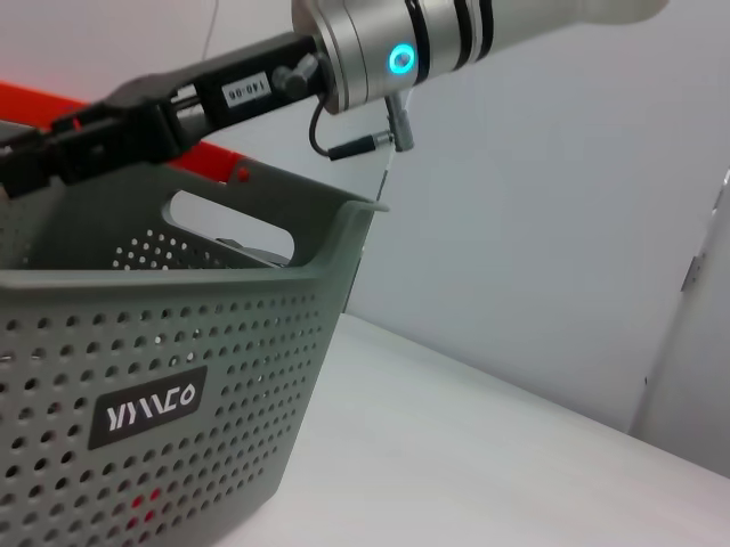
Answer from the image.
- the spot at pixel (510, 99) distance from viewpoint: 88.7 centimeters
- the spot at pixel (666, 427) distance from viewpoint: 83.6 centimeters
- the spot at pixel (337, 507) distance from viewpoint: 44.8 centimeters
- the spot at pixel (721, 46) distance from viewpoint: 79.9 centimeters
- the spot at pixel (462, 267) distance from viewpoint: 91.6 centimeters
